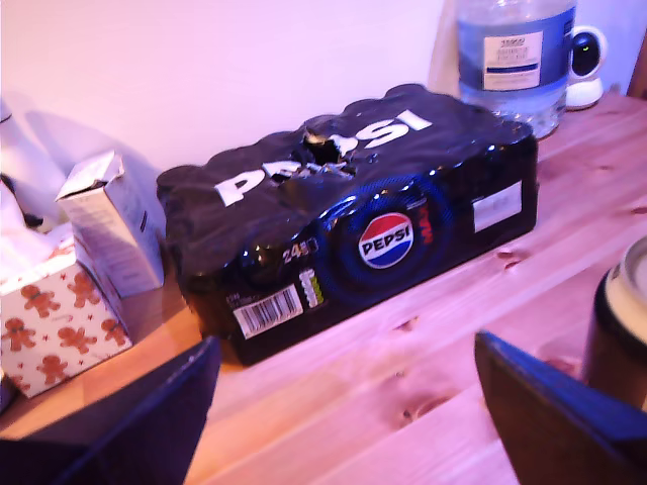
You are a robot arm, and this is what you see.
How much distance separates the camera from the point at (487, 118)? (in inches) 20.0 inches
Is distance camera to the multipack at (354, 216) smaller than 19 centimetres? no
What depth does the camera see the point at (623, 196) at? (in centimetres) 54.0 centimetres
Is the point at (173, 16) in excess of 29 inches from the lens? no
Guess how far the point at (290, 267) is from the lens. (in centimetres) 41.5 centimetres
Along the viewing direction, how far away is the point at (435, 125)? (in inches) 20.4 inches
